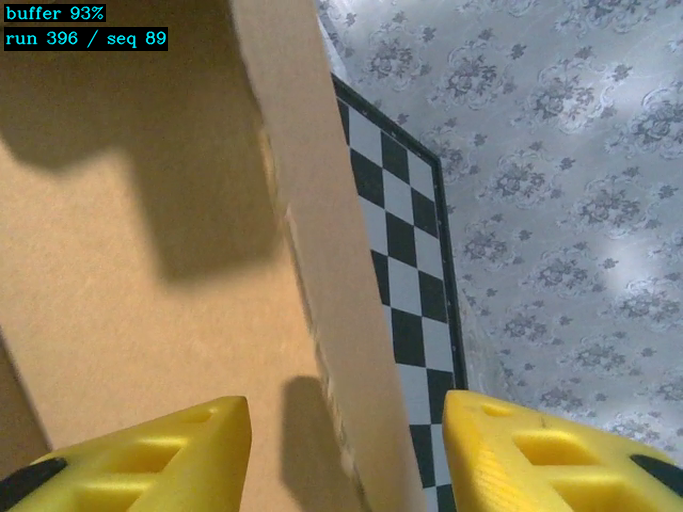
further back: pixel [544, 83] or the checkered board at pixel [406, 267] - Pixel [544, 83]
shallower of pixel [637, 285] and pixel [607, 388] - Pixel [637, 285]
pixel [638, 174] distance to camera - 38.0 cm
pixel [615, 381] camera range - 48.6 cm
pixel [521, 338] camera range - 51.8 cm
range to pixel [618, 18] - 33.7 cm
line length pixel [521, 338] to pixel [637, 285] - 14.3 cm
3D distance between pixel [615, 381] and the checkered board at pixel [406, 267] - 34.2 cm
